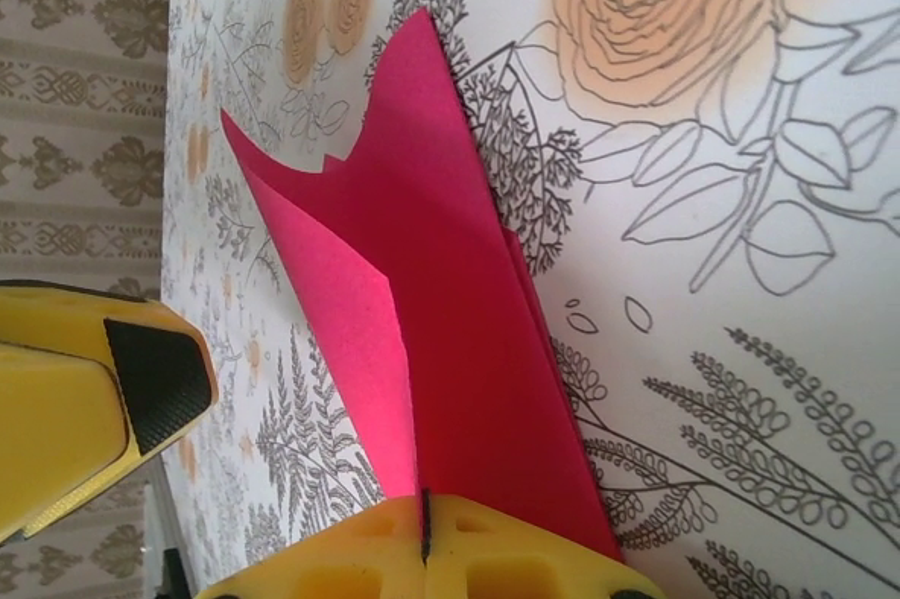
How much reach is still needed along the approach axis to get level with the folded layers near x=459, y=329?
0.025 m

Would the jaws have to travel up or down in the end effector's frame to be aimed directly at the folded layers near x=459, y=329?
up

